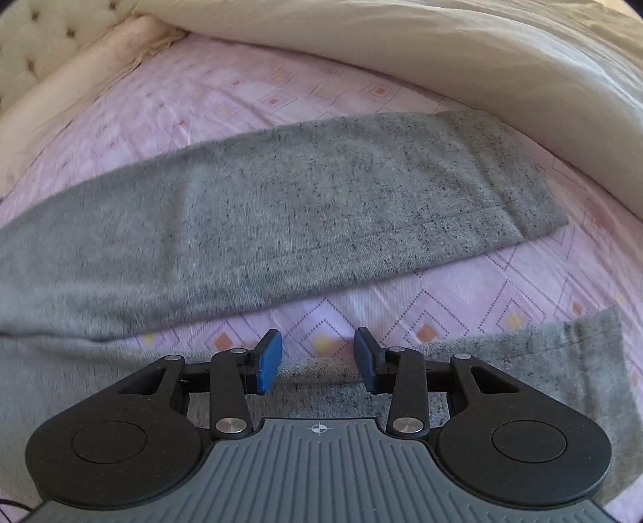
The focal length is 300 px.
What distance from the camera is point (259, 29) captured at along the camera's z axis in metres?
0.330

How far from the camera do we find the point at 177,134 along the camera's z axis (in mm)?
281

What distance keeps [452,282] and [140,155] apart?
0.330 metres

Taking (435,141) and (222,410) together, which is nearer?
(222,410)

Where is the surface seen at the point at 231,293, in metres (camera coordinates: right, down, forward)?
(-0.051, 0.015, 0.170)

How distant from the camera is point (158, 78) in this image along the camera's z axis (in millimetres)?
386

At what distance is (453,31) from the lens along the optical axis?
0.666ft

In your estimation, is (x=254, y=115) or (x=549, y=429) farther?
(x=254, y=115)

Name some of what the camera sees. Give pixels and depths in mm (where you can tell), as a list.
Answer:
- cream duvet (482, 60): 193 mm
- pink patterned sheet (241, 93): 301 mm
- tufted headboard (40, 40)

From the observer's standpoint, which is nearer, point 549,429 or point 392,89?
point 549,429

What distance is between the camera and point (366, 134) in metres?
0.224

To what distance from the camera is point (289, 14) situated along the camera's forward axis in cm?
29.3

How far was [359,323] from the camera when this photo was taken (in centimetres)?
16.0

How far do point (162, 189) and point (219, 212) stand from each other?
7.5 cm

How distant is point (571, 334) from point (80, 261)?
1.258 feet

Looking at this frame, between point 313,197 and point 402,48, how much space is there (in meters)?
0.197

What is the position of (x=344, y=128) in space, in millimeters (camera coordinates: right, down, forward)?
(21, -116, 230)

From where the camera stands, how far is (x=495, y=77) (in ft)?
0.633
